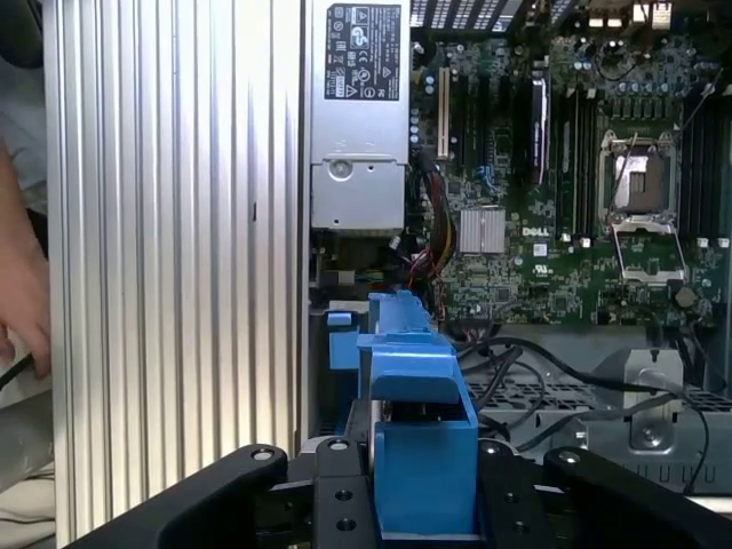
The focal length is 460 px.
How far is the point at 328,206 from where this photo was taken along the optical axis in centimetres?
30.5

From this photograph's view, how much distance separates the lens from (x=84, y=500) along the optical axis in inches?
18.35

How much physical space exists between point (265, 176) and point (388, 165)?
0.658 feet

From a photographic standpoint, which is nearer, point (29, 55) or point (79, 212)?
point (79, 212)

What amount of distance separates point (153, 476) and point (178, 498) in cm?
44.6

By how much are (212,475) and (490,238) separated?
15.25 inches

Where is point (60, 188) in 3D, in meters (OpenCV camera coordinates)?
(-0.313, -0.095, 0.459)

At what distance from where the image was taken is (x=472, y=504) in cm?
10.2

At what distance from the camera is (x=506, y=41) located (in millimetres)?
442

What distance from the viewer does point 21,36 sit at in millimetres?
496

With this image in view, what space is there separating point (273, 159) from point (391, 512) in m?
0.41

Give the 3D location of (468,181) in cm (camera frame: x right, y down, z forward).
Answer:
(10.2, -9.8, 44.6)

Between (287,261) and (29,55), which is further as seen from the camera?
(29,55)

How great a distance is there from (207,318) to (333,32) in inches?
11.75

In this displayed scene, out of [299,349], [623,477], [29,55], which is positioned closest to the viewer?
[623,477]

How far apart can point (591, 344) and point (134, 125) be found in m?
0.52

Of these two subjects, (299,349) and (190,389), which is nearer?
(299,349)

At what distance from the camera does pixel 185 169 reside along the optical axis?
46.1 centimetres

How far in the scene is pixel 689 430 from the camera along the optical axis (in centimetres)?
37.4

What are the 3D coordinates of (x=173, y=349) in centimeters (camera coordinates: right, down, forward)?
(-19.8, 7.1, 46.6)

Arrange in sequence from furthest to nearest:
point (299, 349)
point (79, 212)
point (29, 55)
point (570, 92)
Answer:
point (29, 55) > point (79, 212) > point (570, 92) > point (299, 349)

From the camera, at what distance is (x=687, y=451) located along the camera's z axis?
37.4 centimetres

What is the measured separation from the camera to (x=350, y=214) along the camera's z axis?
30.5 centimetres
